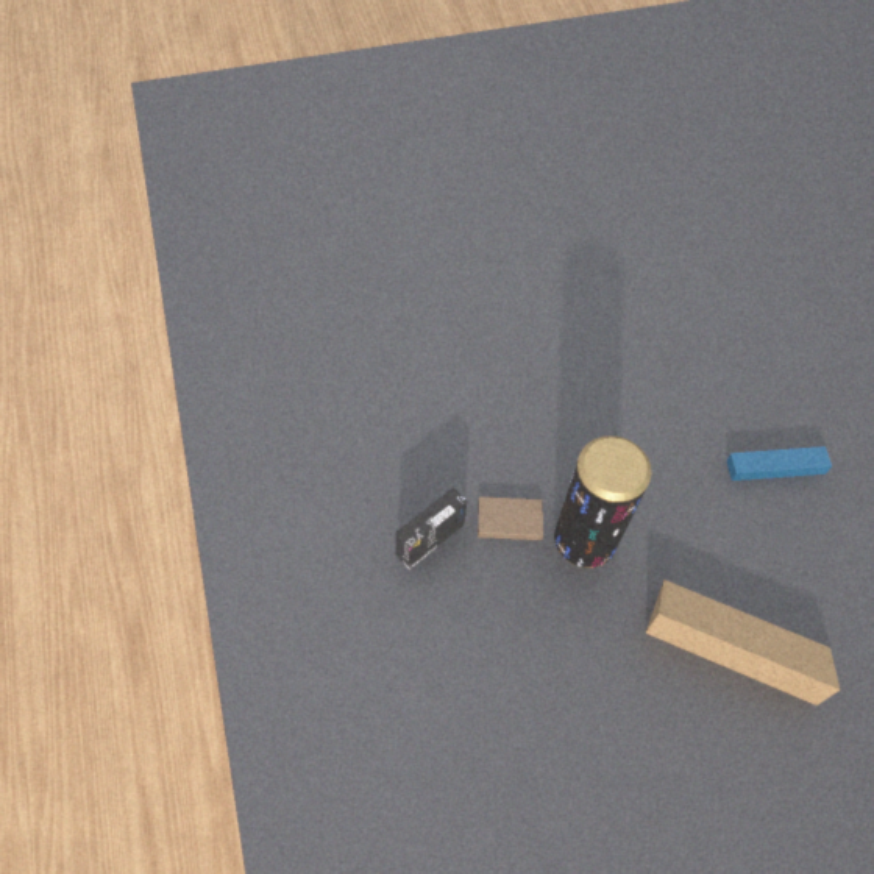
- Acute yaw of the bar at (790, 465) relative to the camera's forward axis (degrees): 82 degrees
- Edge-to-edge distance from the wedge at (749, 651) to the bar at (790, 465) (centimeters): 11.3 centimeters
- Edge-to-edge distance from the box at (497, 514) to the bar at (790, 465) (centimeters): 17.0 centimeters
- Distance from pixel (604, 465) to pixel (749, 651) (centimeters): 18.1 centimeters
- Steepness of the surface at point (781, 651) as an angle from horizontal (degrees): 43 degrees
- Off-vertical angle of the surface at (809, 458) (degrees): 90 degrees
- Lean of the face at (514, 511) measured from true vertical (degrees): 90 degrees
